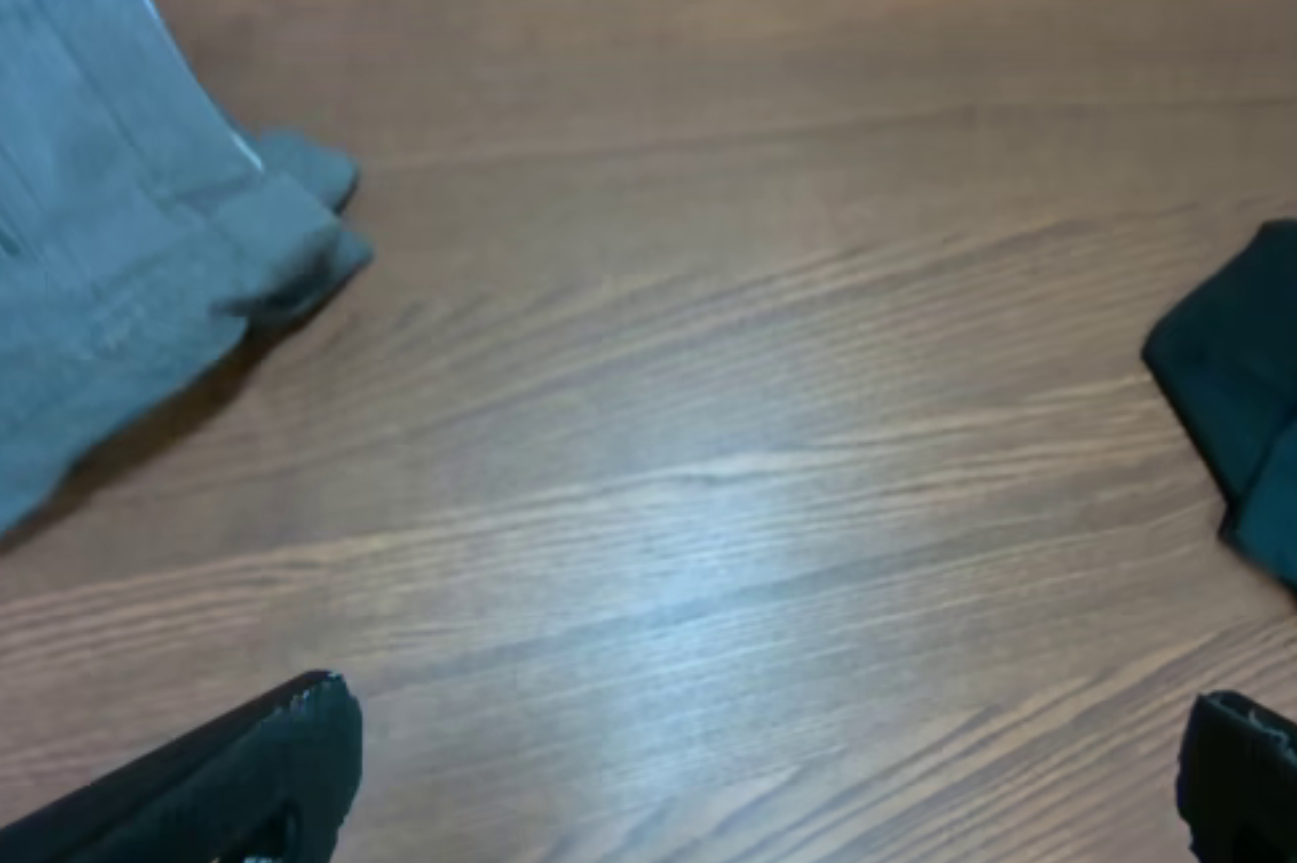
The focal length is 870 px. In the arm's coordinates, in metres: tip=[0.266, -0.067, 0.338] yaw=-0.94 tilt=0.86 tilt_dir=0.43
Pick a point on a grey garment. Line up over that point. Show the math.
Grey garment: pixel (123, 238)
Going straight down, the gripper lands at: (606, 747)
Gap right in the picture ≈ -0.223 m
Gap up in the picture ≈ 0.197 m
Picture right, in the arm's axes = (cos(yaw), sin(yaw)) = (cos(-0.94), sin(-0.94)) = (0.590, -0.808)
Picture up, in the arm's axes = (-sin(yaw), cos(yaw)) = (0.808, 0.590)
Move = gap right × picture right + gap up × picture up = -0.223 × (0.590, -0.808) + 0.197 × (0.808, 0.590) = (0.028, 0.296) m
Target = tip + move = (0.266, -0.067) + (0.028, 0.296) = (0.294, 0.229) m
Length of the move = √(0.028² + 0.296²) = 0.297 m
Lined up before the move (within 0.02 m)? 0.297 ≥ 0.02, so no
